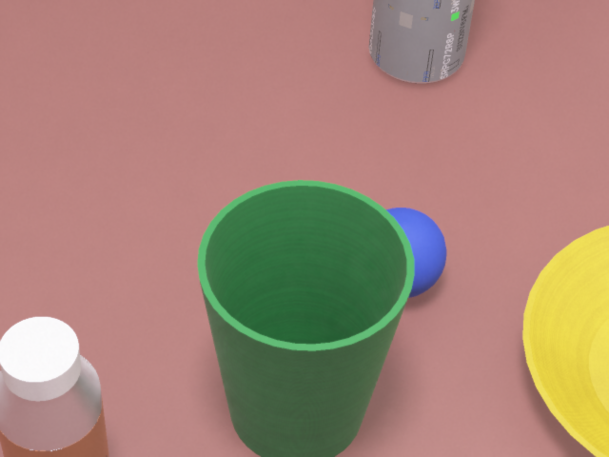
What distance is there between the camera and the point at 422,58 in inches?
30.07

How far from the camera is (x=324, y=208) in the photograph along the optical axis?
59.9 cm

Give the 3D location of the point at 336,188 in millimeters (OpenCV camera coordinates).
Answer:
(13, -16, 592)

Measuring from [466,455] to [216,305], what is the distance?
152 millimetres

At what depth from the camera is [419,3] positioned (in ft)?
2.41

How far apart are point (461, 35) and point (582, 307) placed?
170 millimetres

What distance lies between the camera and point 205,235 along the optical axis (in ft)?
1.88

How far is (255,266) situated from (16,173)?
0.17m

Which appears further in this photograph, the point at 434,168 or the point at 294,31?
the point at 294,31

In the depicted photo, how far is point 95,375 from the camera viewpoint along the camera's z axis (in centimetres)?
57.3

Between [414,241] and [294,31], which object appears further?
[294,31]

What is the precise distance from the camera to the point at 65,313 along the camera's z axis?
67.6 centimetres

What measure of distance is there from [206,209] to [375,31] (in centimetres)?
13.9

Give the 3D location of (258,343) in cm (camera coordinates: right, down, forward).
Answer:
(-1.7, 4.3, 54.3)

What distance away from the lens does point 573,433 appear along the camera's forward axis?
61.6 centimetres

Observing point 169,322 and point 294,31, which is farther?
point 294,31

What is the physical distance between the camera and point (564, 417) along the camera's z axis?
62.2cm

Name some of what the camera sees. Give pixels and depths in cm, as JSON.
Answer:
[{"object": "cup", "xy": [303, 293], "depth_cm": 63.5}]
